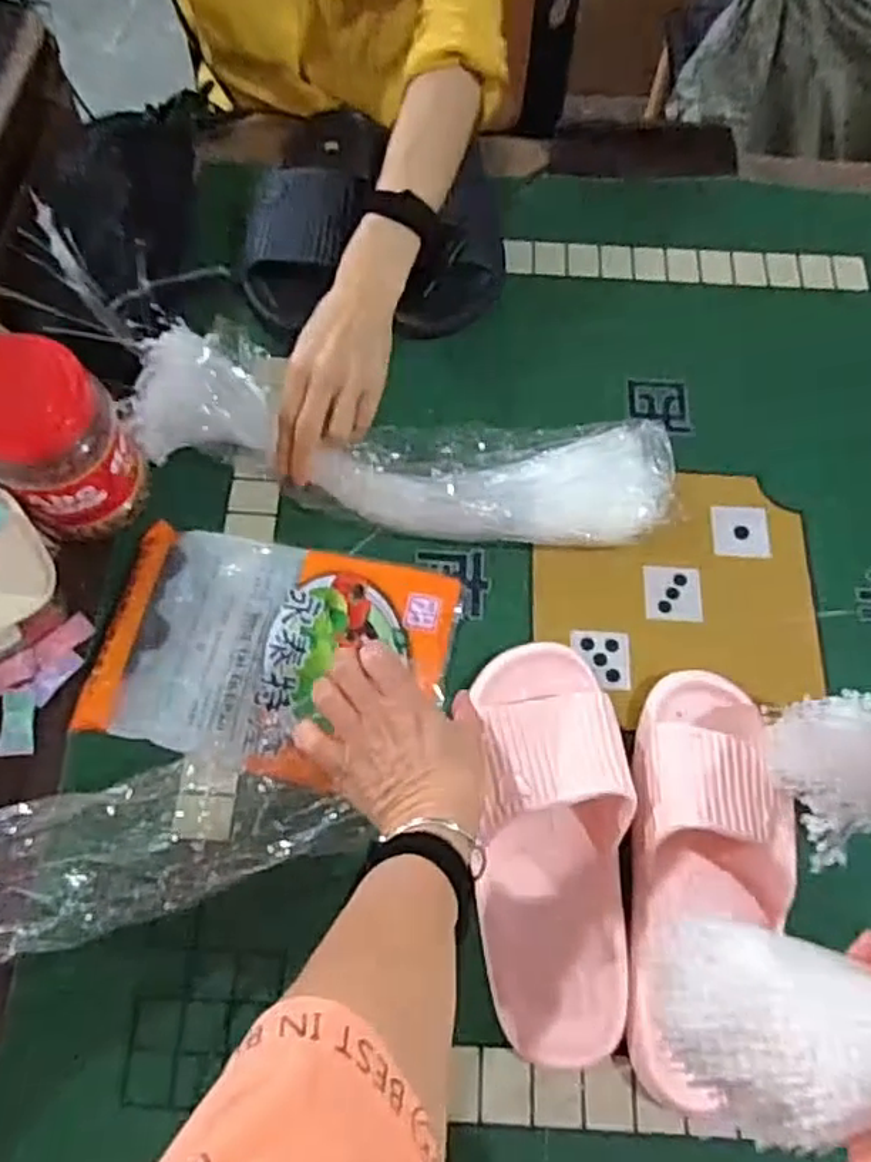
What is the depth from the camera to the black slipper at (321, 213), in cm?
75.3
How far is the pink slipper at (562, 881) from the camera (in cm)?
52.7
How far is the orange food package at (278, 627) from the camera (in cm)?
59.5
